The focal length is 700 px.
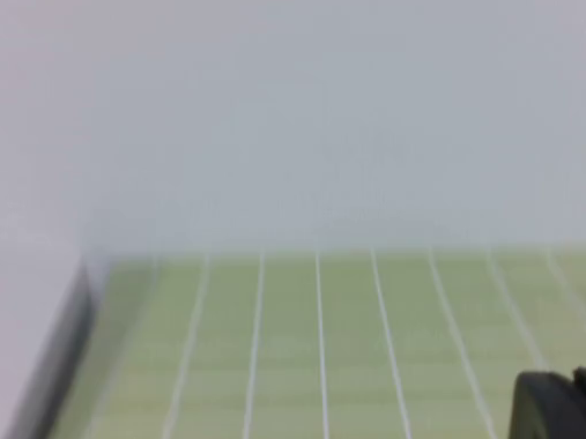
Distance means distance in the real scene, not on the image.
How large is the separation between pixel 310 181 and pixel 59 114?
0.735 ft

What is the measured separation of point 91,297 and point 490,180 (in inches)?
15.42

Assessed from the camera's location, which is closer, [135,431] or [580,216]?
[135,431]

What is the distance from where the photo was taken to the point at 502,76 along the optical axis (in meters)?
0.58

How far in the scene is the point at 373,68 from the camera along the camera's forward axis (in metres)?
0.58

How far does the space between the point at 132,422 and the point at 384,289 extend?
0.786 feet

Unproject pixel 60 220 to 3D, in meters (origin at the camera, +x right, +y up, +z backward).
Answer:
(-0.218, -0.001, -0.665)

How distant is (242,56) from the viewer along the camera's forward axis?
1.904 feet

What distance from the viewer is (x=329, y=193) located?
2.083 ft

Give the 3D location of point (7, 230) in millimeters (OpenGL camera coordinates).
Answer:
(-270, -11, -671)

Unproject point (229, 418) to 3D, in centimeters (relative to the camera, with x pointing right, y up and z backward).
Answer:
(-4.2, -13.3, -46.7)

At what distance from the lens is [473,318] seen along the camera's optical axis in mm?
554

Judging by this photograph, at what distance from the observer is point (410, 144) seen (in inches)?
23.95

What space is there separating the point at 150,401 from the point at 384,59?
0.32 m

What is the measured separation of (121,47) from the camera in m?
0.58

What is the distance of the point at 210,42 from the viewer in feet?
1.89

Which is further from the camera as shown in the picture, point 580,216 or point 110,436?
point 580,216

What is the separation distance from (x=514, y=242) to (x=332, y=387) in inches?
10.13

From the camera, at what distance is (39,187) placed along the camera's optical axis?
2.128ft

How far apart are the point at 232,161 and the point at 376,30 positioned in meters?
0.17
